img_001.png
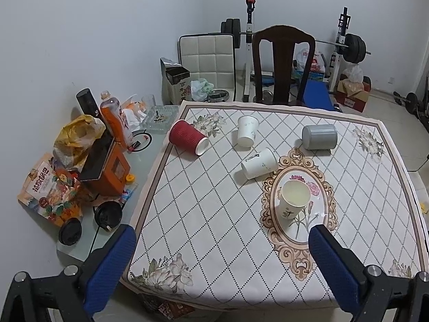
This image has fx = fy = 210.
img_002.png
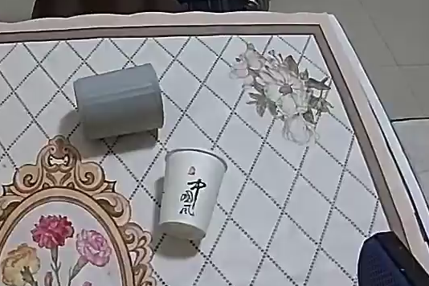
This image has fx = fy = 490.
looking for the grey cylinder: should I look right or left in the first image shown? Right.
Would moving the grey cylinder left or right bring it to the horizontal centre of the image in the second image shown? Right.
